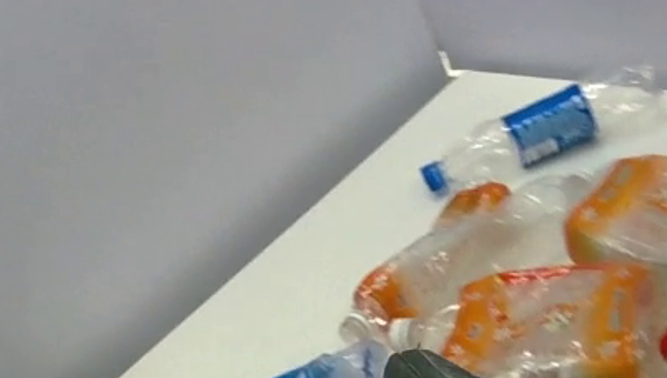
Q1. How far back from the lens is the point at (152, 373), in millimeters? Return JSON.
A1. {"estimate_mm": 775}

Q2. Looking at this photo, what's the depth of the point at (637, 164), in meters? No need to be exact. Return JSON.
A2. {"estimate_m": 0.64}

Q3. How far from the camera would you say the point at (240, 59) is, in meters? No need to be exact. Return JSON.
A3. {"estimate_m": 0.85}

